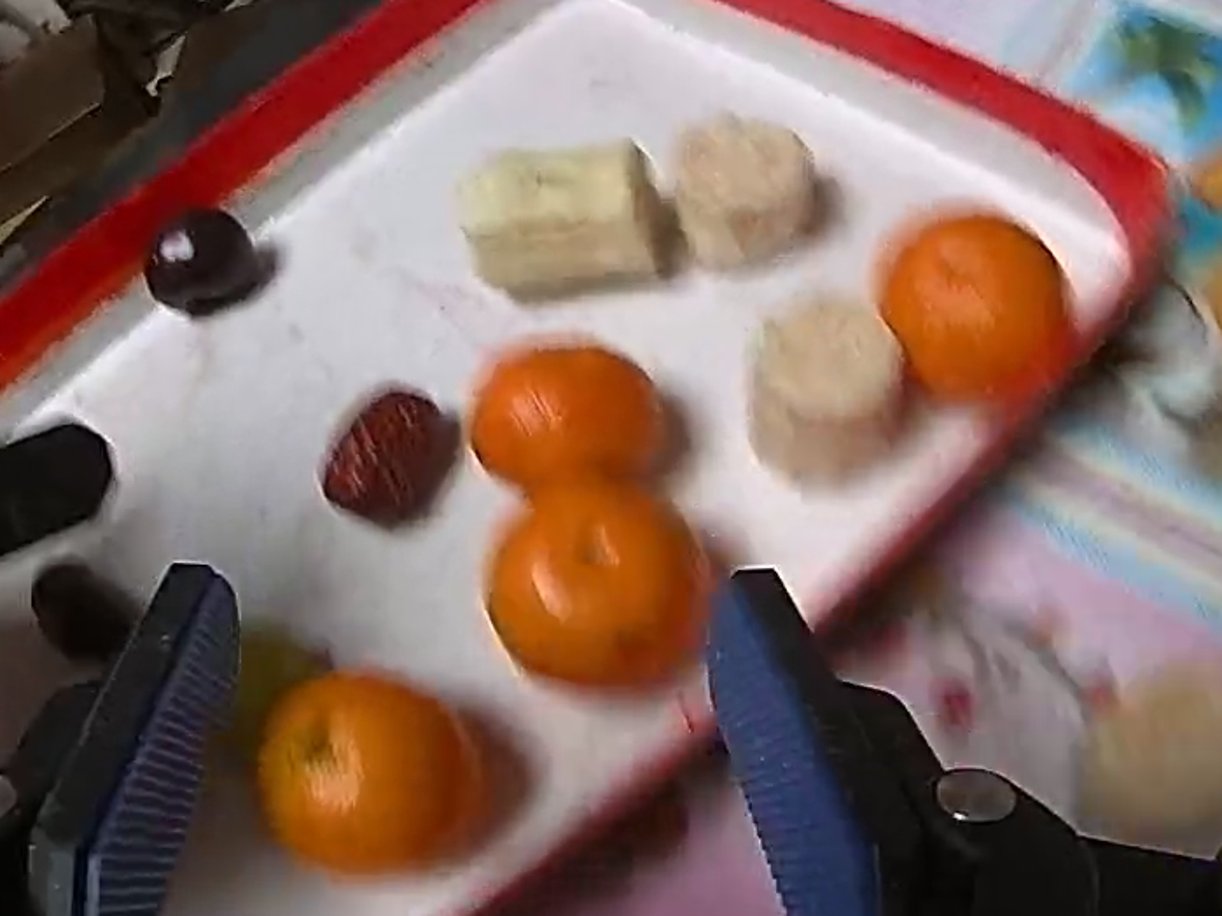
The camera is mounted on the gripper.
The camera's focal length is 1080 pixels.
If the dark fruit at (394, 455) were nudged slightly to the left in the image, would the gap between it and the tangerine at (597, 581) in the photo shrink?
no
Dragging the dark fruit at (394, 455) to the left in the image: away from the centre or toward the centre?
away from the centre
